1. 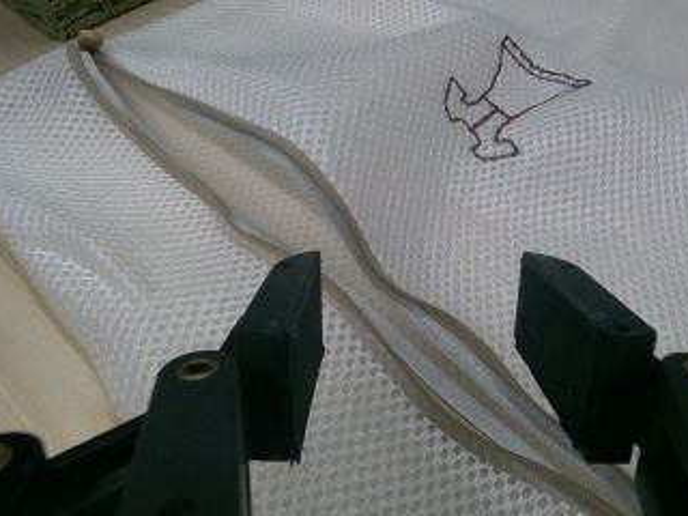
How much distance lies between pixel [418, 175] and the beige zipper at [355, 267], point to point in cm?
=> 4.8cm.
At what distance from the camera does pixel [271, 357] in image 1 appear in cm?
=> 7.4cm.
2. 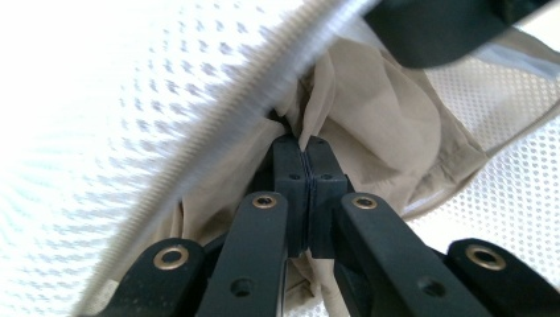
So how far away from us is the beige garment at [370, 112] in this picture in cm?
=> 14.6cm.
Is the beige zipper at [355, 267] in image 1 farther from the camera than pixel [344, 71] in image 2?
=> Yes.
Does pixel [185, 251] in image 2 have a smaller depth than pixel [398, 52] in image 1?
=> Yes.
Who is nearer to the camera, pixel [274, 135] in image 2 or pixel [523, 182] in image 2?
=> Pixel [274, 135] in image 2.
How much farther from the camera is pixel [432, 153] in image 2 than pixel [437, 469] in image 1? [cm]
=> 4.8cm.
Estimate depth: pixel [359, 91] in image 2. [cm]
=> 14.4cm.
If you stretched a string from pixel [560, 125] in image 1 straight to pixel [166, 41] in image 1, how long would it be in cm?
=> 20.0cm.
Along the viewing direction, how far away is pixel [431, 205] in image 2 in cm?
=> 18.8cm.
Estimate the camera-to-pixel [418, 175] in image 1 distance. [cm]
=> 18.5cm.
